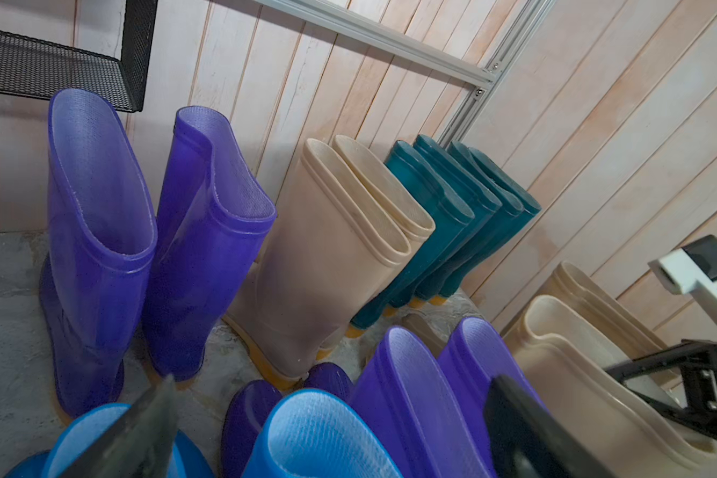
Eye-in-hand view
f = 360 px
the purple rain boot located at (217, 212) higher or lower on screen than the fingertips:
higher
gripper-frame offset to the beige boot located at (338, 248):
0.7 centimeters right, then 12.0 centimeters down, then 22.5 centimeters forward
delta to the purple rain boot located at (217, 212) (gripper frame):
8.4 centimeters left, then 4.7 centimeters down, then 16.6 centimeters forward
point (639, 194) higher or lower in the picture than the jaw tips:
higher
